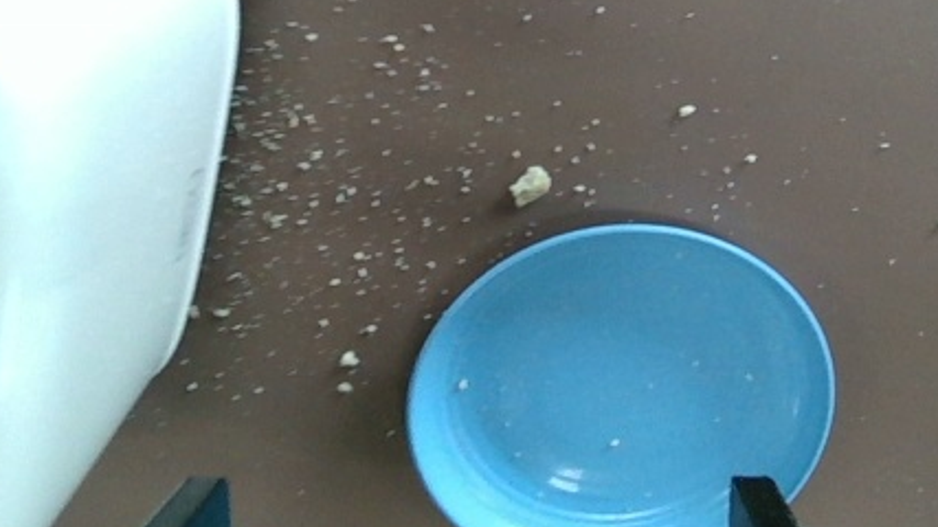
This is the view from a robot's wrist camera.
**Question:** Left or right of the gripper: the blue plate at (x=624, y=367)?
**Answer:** right

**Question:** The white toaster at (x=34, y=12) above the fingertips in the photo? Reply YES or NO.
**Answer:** YES

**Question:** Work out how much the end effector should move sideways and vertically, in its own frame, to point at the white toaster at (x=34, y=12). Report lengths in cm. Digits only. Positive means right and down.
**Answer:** (-10.8, -9.7)

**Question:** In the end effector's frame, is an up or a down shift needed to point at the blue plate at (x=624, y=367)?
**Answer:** down

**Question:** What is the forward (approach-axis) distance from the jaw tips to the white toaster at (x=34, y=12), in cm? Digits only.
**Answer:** 4.3

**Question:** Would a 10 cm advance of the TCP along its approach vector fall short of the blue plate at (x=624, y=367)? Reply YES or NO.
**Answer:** YES

